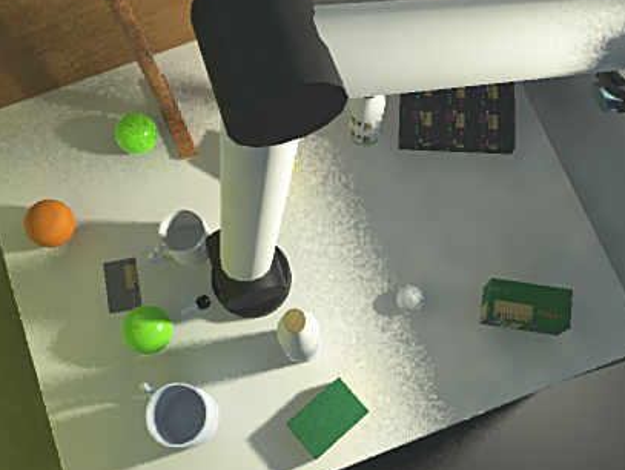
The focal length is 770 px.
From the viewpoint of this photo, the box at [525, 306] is 1.15m away.
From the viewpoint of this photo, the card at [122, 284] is 1.25m away.
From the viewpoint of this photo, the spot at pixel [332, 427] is 1.13m away.
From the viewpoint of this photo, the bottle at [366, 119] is 1.19m away.
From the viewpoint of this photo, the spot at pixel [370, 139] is 1.27m away.
